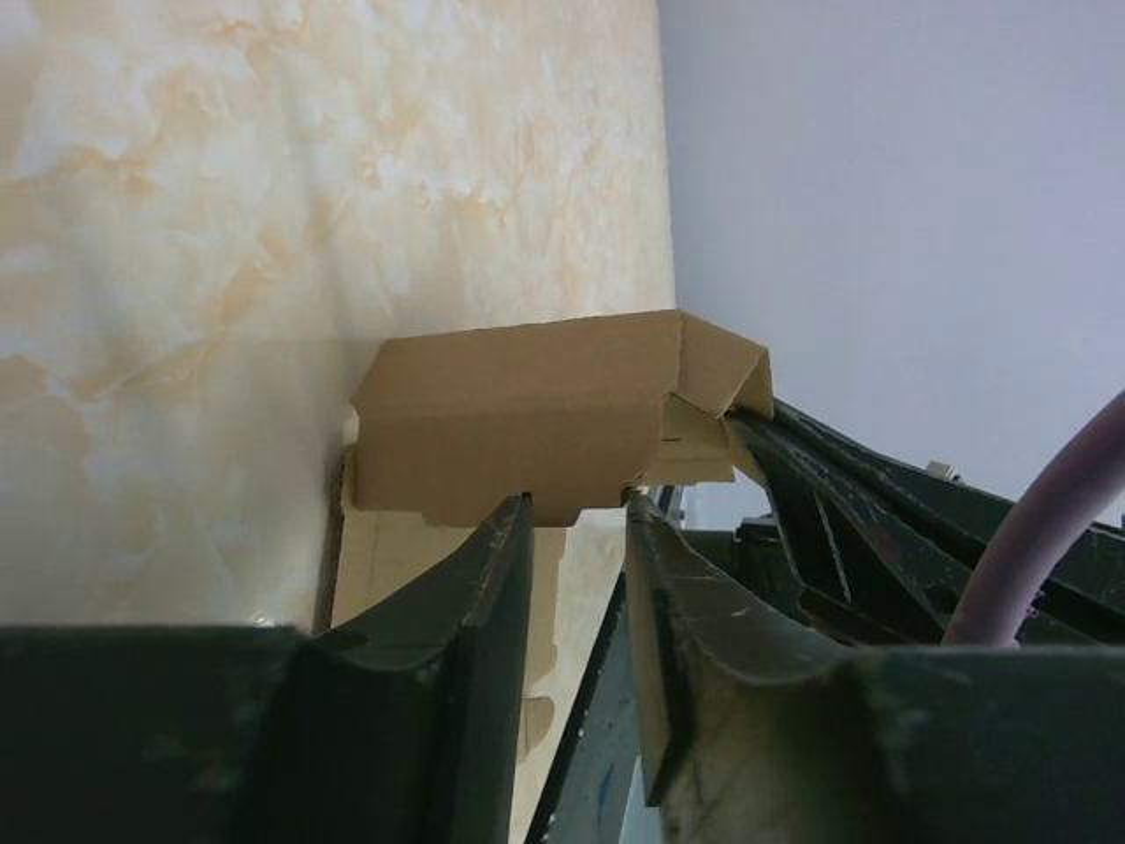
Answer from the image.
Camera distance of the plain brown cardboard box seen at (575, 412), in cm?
15.5cm.

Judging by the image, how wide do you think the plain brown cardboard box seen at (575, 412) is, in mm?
50mm.

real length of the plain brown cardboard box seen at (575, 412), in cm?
11.8cm.

